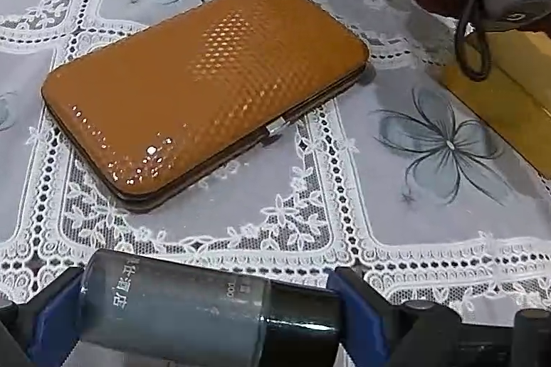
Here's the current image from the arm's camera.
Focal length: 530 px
Width of the small bottle please. Approx. 26mm.
Which has more distance from the camera: the small bottle or the yellow box? The yellow box.
Checking: how far is the brown wallet case from my camera right now? Approx. 227mm.
Guess the length of the small bottle. Approx. 69mm.
